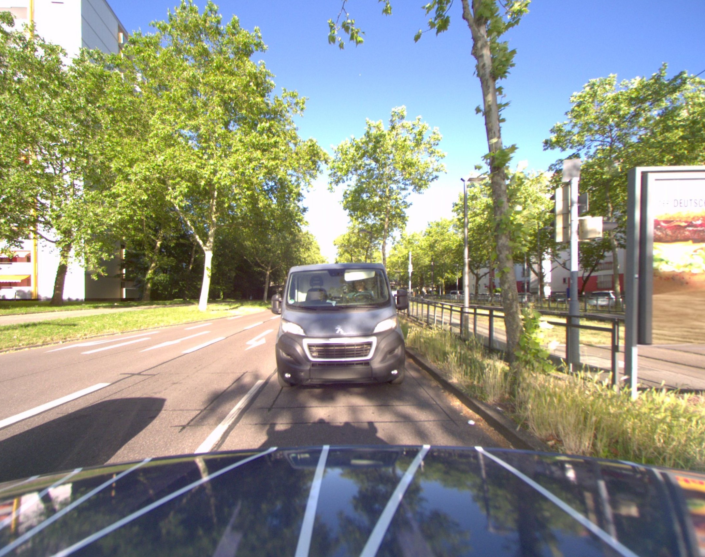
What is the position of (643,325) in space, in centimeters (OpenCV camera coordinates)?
(310, 52, 349)

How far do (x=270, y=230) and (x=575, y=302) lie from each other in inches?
1014

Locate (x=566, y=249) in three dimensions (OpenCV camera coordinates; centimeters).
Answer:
(403, -53, 616)

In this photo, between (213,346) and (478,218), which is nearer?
(213,346)

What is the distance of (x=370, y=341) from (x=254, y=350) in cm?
581

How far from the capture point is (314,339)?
13.8 ft

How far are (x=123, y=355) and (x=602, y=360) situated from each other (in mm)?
12466

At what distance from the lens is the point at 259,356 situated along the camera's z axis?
8.01 metres

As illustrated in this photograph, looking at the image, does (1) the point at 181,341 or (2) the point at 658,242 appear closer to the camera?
(2) the point at 658,242

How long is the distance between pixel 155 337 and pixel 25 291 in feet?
113

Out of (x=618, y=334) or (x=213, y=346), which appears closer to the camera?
(x=618, y=334)

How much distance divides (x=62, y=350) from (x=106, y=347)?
1.19 meters

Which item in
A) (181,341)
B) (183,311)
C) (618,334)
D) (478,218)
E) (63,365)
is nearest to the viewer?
(618,334)

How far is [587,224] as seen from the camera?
234 inches

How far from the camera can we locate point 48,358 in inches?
302

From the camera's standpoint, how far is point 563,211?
6.22 meters

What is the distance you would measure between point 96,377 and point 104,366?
124 cm

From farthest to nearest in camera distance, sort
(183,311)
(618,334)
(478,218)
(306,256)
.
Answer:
(306,256) > (478,218) > (183,311) > (618,334)

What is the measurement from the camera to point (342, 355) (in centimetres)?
402

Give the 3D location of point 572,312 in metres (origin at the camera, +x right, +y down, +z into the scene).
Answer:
(4.02, 0.65, 5.89)

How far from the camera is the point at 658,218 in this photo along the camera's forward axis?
3.52 metres

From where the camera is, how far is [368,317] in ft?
15.4

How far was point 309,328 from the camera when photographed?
4.32 meters
